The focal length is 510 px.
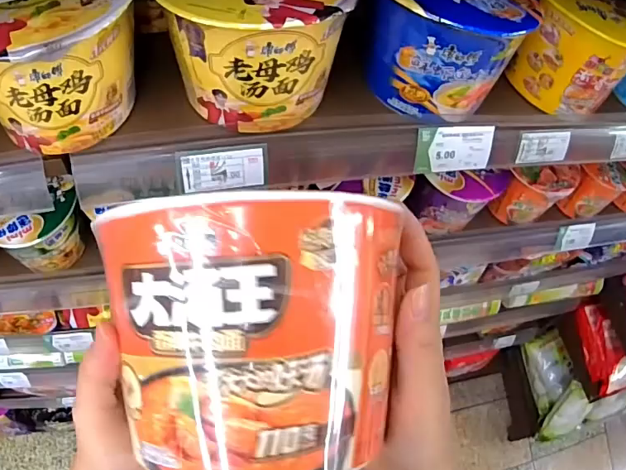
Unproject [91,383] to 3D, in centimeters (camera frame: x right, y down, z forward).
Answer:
(-9.3, 6.5, 19.8)

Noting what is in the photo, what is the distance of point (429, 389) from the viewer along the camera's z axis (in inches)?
8.50

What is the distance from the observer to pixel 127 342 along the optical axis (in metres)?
0.193

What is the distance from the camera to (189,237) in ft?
0.563

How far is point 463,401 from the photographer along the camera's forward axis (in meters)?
1.544

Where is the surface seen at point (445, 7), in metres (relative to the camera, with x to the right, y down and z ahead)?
(0.089, -0.142, 0.295)

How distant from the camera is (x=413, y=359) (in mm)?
216

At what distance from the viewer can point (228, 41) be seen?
276mm

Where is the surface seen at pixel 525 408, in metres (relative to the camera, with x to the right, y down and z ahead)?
(0.689, 0.532, 1.441)

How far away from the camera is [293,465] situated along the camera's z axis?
0.174 meters

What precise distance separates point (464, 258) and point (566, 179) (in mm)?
185

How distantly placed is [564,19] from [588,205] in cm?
32.7

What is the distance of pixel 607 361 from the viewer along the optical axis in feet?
3.655

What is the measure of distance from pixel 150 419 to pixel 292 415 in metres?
0.056

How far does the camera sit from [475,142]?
0.396 meters
